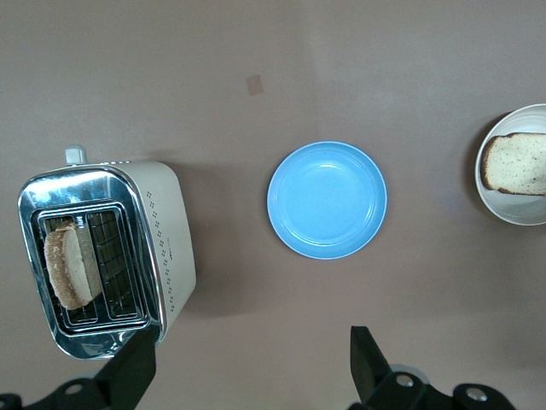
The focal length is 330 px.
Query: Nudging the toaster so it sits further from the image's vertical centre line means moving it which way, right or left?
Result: left
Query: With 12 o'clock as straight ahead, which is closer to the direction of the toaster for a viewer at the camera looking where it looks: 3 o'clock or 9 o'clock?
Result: 9 o'clock
